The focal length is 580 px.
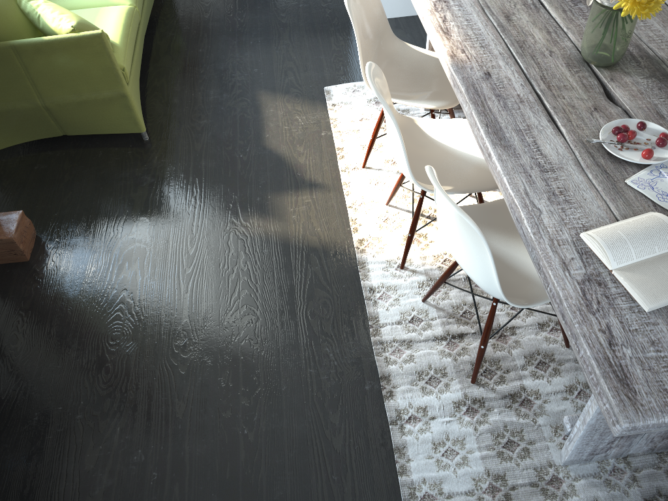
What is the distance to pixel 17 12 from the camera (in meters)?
2.78

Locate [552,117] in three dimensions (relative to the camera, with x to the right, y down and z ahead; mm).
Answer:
(671, -410, 1778)

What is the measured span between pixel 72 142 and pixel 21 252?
2.81 feet

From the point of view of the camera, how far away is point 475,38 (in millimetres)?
2093

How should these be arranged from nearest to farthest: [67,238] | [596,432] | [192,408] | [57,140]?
[596,432]
[192,408]
[67,238]
[57,140]

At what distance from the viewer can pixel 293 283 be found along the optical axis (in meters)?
2.39

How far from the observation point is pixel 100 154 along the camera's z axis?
3.05 m

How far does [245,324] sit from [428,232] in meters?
0.89

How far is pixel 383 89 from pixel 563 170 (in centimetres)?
76

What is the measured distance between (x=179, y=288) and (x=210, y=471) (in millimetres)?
806

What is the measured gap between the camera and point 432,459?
186 cm

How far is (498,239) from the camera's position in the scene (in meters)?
1.95

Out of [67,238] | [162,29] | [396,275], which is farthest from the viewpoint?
[162,29]

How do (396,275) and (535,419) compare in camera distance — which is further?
(396,275)

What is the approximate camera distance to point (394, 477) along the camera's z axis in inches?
72.4

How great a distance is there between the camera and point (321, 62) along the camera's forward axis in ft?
11.6

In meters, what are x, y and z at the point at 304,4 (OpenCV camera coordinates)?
(-0.20, -1.73, 4.07)

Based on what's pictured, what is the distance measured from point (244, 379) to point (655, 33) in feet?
6.31

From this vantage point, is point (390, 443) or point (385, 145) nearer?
point (390, 443)

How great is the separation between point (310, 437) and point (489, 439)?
0.59 meters

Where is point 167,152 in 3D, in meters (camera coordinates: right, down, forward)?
(-0.87, -0.51, 3.03)

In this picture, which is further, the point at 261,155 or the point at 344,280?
the point at 261,155

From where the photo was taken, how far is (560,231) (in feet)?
4.74
